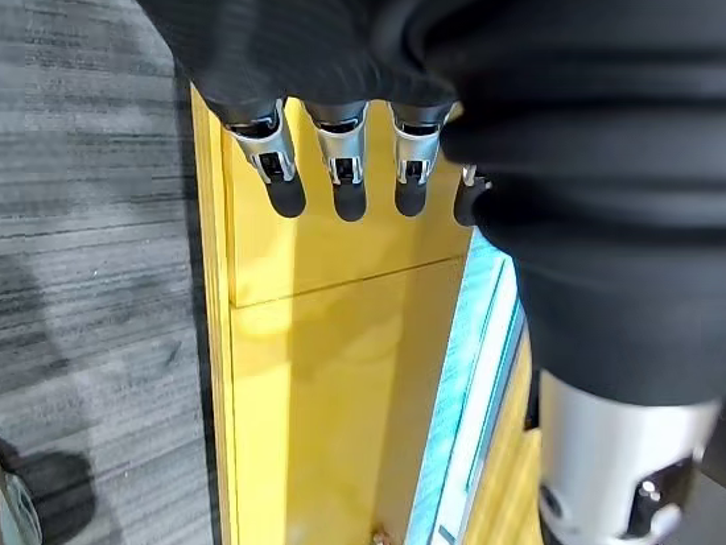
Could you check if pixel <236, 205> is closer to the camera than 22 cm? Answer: no
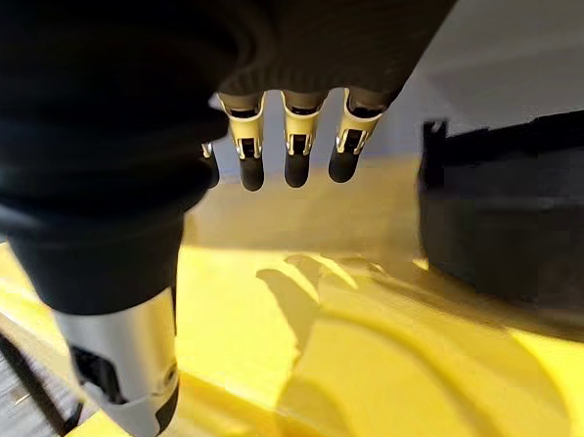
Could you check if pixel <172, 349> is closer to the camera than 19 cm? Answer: yes
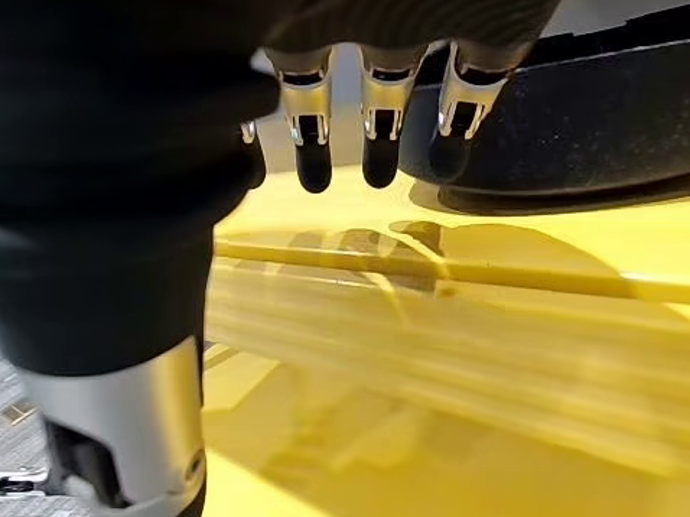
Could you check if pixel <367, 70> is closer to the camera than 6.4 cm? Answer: no
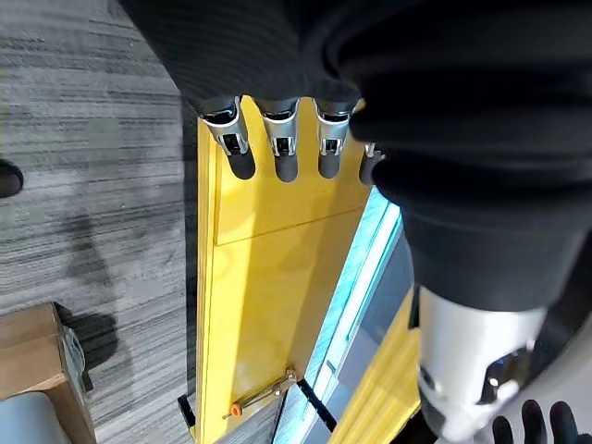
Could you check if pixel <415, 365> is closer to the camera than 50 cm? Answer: yes
